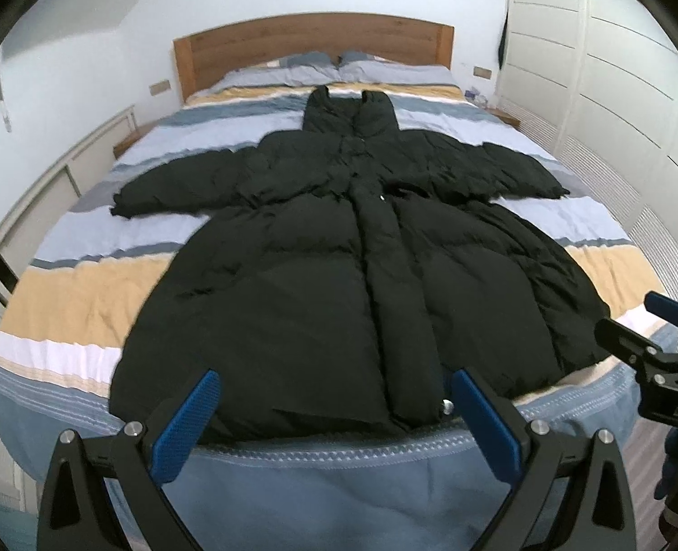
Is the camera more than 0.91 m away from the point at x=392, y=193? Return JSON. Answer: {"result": false}
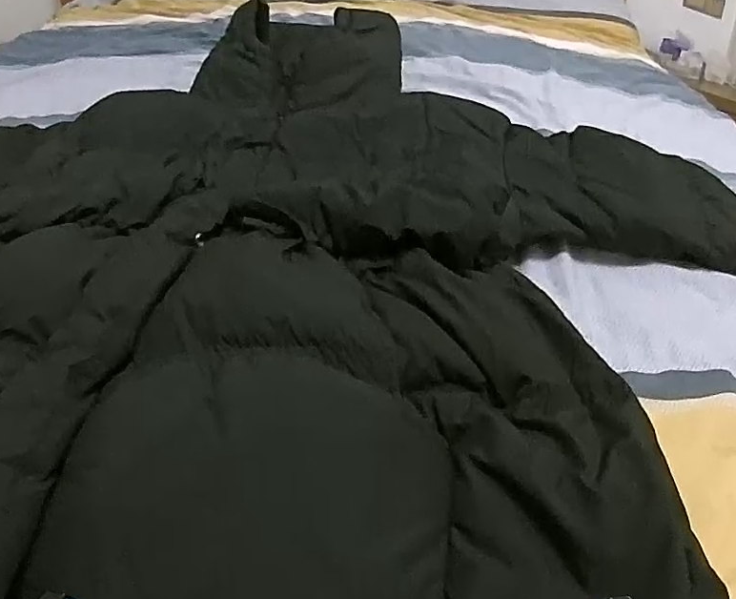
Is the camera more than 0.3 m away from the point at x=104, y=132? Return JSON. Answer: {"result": true}
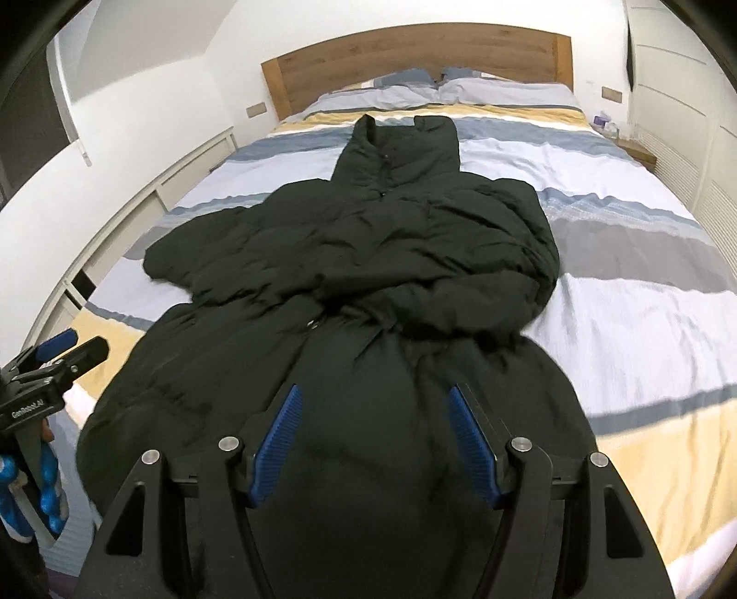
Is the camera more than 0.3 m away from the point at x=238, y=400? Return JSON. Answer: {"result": false}
